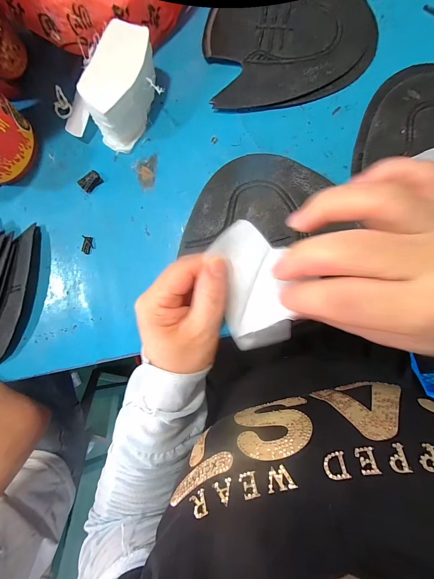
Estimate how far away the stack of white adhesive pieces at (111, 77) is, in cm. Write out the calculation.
Edge pixels: (146, 26), (112, 149)
True span ≈ 14.9 cm
Span in pixels = √((146 - 112)² + (149 - 26)²) = 128 px
Focal length ≈ 260 px
Depth = focal length · true span / span in pixels = 260 · 14.9 / 128 = 30.3 cm
